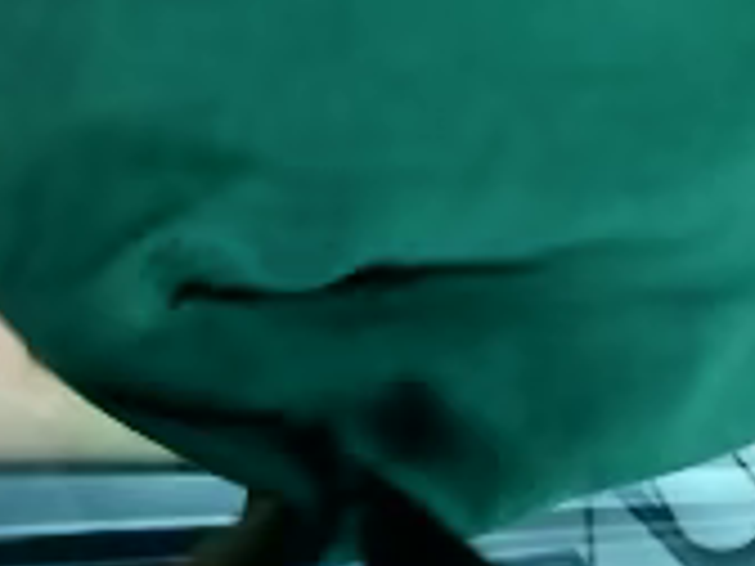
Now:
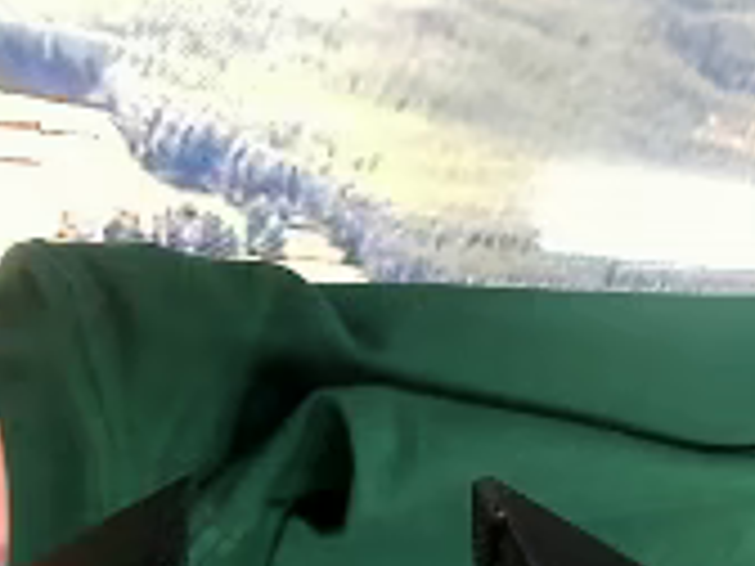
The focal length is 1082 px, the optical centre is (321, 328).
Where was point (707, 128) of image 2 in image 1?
out of view
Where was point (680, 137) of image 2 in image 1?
out of view
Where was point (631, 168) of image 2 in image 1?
out of view
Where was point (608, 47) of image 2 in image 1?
out of view
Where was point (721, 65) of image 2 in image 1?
out of view
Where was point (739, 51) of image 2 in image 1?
out of view
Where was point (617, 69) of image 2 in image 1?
out of view
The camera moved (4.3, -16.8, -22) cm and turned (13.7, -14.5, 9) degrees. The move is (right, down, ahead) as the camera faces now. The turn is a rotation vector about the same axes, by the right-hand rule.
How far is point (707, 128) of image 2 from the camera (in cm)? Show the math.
Same point in image 1: out of view, so can't triangulate
Estimated depth ≈ 30.3 cm
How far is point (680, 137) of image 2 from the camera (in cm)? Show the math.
Same point in image 1: out of view, so can't triangulate
Estimated depth ≈ 30.0 cm
